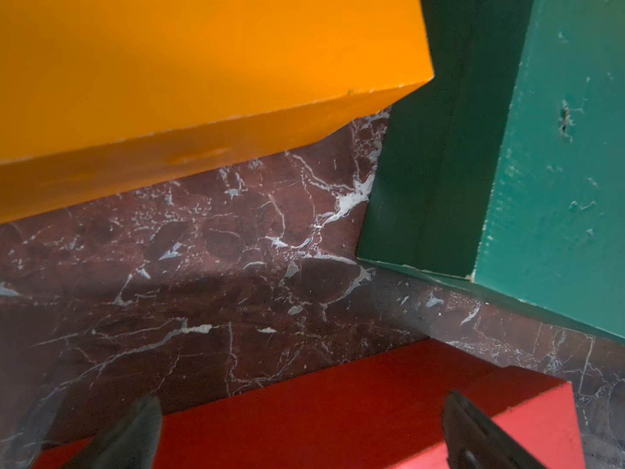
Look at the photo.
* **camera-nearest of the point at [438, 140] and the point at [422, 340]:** point at [438, 140]
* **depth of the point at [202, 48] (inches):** 3.8
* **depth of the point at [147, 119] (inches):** 3.6
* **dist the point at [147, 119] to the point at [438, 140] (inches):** 7.4
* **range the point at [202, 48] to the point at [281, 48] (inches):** 1.1
